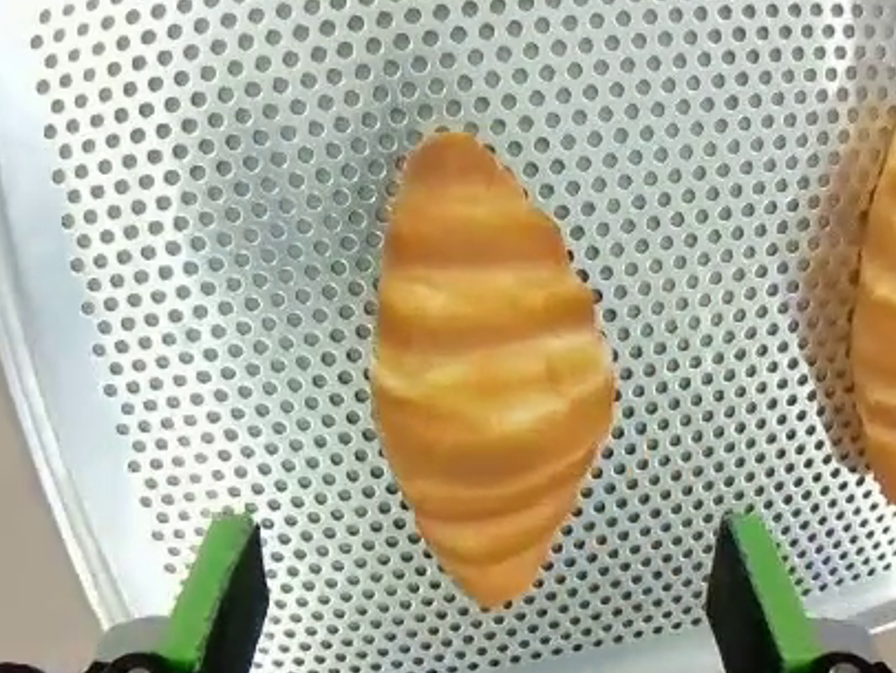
Prompt: Suppose the length of the perforated metal tray at x=685, y=27 minus the length of the golden croissant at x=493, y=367 came out above zero. Must something have gone wrong?
Response: no

Prompt: If the left arm grips the perforated metal tray at x=685, y=27 across its width and the right arm grips the golden croissant the same way, which arm's gripper is open narrower, right arm or left arm?
Response: right arm

Prompt: If this image were split down the middle into two tiles, which tile would hold the part of the perforated metal tray at x=685, y=27, left or right?
Response: right

Prompt: If the perforated metal tray at x=685, y=27 were pushed directly away from the centre of the photo, which way would it move in the image, right or left?
Response: right

